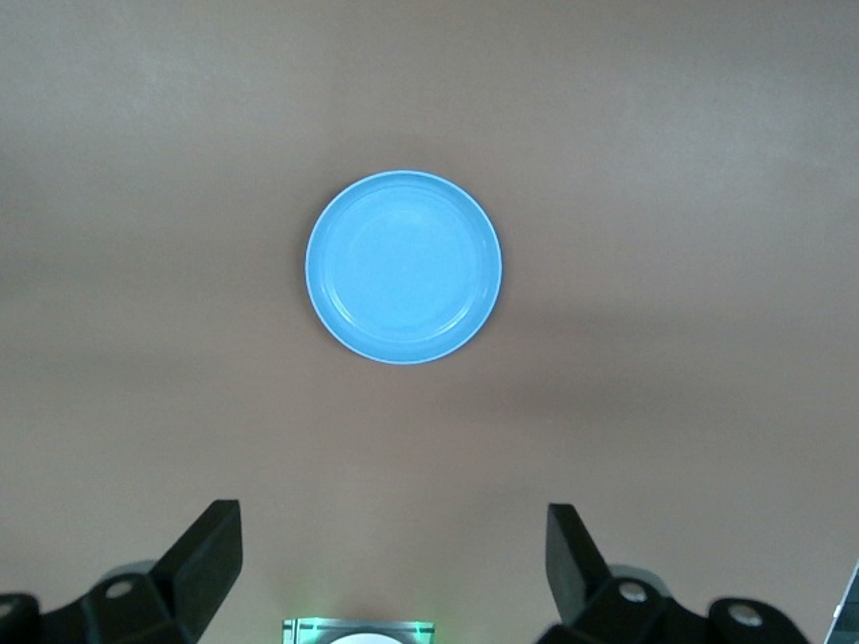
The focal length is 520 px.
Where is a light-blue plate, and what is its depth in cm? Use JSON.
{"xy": [404, 251], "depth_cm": 53.7}
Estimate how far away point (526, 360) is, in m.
0.583
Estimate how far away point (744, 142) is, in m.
0.538
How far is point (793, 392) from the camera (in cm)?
61.6
